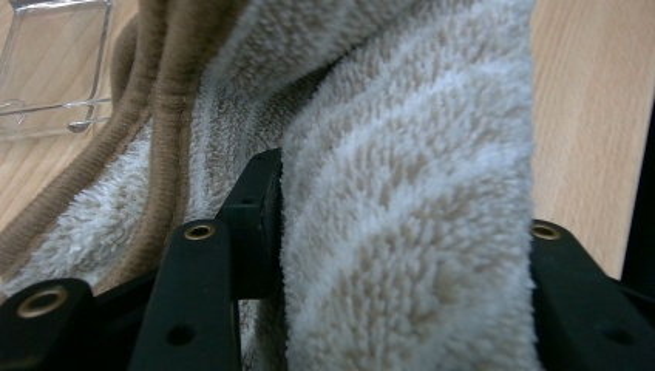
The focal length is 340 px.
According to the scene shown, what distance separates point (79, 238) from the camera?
10.0 cm

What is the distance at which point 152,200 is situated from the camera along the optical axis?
101mm

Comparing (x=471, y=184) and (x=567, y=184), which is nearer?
(x=471, y=184)

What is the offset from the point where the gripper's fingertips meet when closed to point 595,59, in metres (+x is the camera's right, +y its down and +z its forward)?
(0.094, -0.055, 0.016)

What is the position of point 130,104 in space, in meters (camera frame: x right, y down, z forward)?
(-0.064, -0.026, 0.109)

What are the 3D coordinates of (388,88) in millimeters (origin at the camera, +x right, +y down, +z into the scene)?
(14, -22, 75)

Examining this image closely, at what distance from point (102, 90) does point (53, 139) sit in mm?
27

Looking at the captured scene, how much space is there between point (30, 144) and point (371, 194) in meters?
0.141

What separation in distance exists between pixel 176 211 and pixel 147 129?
0.031 m

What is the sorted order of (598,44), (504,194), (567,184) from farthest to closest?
(598,44) → (567,184) → (504,194)

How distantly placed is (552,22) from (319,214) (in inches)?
5.30

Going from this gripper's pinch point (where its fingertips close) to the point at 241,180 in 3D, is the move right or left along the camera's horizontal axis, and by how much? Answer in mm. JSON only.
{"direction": "left", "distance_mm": 33}

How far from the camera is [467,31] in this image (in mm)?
72

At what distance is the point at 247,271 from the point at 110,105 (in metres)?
0.100

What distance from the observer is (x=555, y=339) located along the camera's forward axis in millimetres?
53

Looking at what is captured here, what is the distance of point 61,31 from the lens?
0.152 m

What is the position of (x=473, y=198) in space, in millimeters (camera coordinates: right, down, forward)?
(27, 2, 60)

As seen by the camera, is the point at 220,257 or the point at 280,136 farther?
the point at 280,136

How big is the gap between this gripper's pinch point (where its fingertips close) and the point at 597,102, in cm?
9.6

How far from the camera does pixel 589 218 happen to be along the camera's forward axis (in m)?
0.106

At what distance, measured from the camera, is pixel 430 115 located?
6.8cm

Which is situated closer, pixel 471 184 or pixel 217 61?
pixel 471 184

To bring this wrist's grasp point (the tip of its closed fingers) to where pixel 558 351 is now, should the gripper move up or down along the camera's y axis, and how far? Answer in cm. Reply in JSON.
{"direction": "down", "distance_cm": 1.9}

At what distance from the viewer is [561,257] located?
67 mm

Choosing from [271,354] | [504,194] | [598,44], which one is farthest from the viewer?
[598,44]

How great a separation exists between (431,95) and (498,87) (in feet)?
0.043

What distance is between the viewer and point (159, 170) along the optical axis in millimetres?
101
